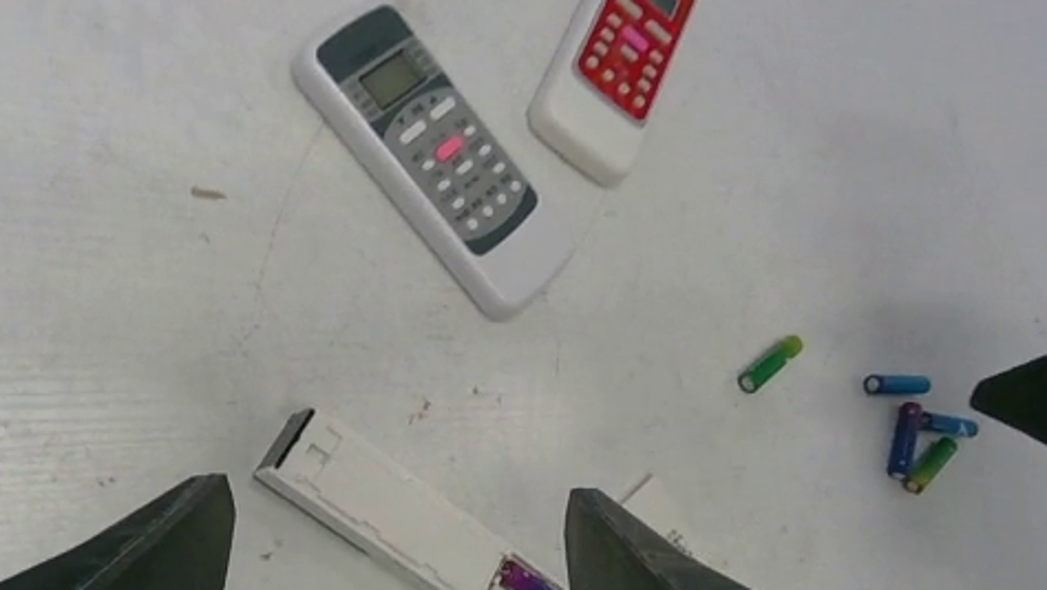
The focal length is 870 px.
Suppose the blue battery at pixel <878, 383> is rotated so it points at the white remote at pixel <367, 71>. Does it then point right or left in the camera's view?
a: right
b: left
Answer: b
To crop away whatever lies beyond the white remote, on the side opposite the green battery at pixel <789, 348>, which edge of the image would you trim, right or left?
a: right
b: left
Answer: b
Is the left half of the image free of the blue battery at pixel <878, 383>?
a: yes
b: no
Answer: a
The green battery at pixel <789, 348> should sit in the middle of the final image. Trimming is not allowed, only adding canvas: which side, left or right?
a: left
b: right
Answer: b
